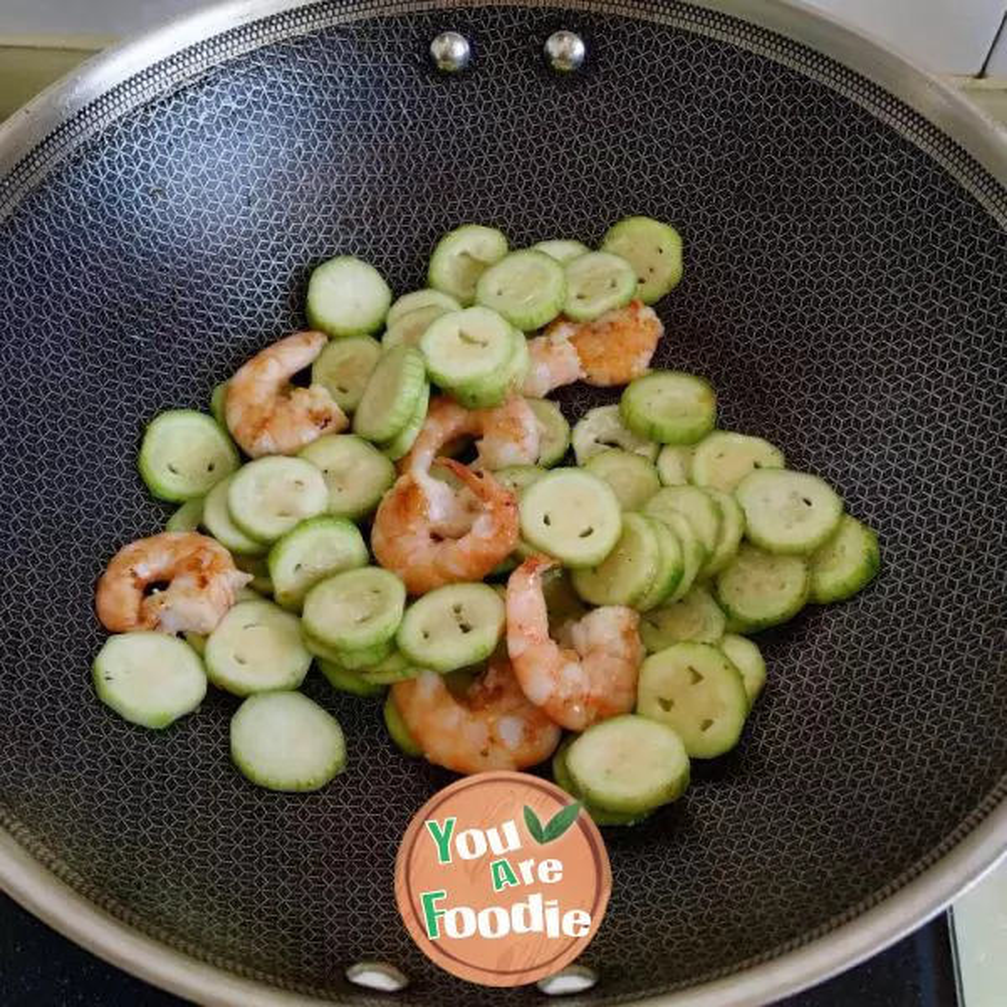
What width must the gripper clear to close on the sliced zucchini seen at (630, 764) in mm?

38 mm

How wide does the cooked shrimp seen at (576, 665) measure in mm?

Roughly 43 mm.

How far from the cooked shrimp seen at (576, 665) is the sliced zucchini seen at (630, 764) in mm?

About 38 mm apart.

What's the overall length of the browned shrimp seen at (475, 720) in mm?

I'd say 53 mm.

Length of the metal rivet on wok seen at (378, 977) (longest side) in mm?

around 18 mm

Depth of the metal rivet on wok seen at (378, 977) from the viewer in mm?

Maybe 554 mm.

